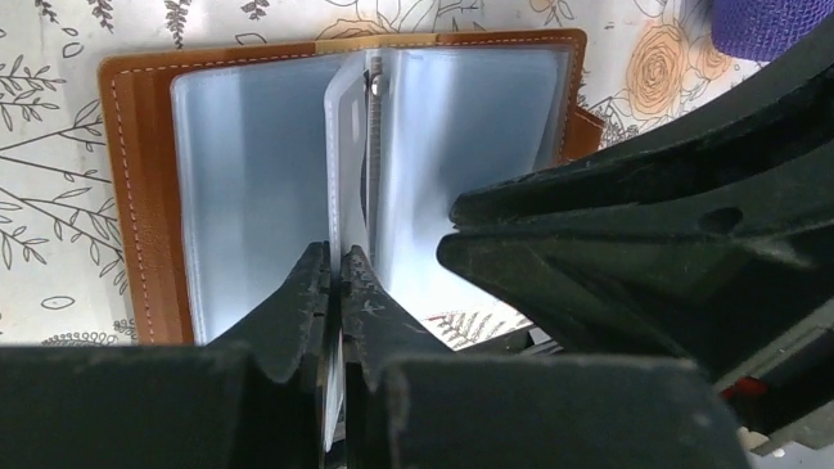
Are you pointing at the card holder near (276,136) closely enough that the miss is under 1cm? No.
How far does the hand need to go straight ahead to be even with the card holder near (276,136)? 3.0cm or so.
